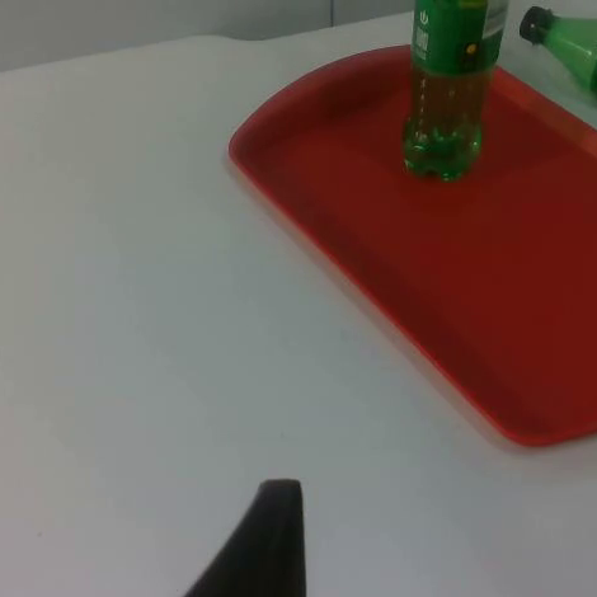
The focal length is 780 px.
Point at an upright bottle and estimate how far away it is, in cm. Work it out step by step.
Position in the image: (445, 89)
Edges: (412, 84), (486, 91)
Size in pixels = √((486 - 412)² + (91 - 84)²) = 74 px
Real size ≈ 5.3 cm
Depth = focal length × real size / size in pixels = 780 × 5.3 / 74 = 55.9 cm
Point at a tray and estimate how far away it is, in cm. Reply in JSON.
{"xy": [573, 292], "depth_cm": 53.0}
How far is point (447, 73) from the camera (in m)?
0.53
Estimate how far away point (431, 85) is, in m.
0.55
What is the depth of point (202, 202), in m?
0.59
